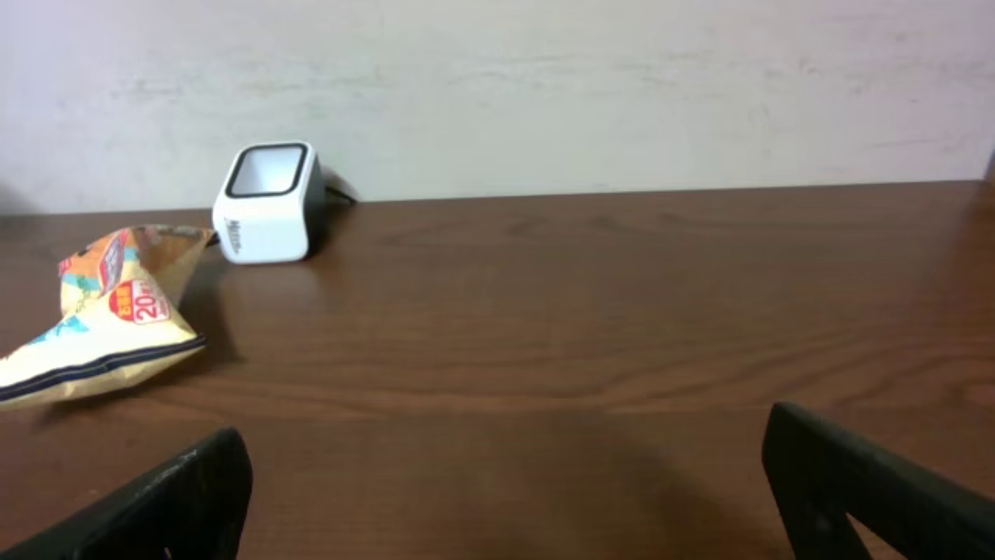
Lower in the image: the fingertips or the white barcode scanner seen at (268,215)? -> the fingertips
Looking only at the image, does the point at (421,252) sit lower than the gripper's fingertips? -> no
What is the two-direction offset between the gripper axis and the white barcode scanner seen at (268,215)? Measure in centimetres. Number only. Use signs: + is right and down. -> -21, 7
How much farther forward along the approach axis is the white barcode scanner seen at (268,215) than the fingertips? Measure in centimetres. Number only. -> 38
